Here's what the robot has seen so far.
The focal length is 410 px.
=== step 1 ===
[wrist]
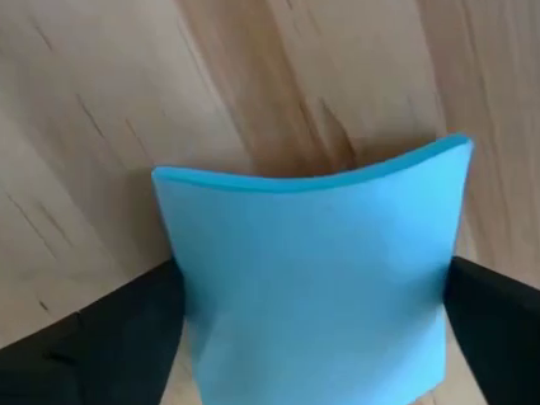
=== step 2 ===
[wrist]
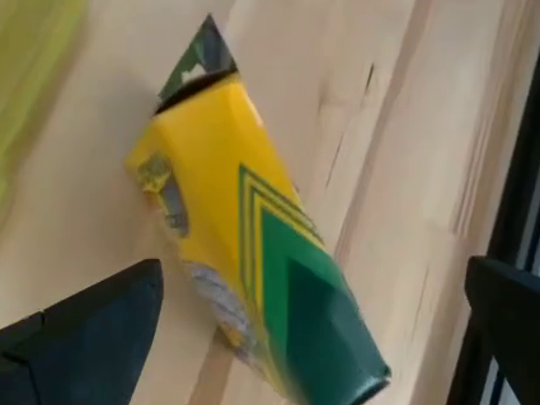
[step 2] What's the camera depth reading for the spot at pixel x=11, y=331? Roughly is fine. It's 0.07 meters away.
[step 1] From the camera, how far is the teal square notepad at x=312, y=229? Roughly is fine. It's roughly 0.08 meters from the lens.
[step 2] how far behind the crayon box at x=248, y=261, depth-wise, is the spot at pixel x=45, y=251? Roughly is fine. It's 0.05 meters farther away.
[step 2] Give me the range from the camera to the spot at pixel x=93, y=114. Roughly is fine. Approximately 0.17 meters.
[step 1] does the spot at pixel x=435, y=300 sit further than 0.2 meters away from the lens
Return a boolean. false
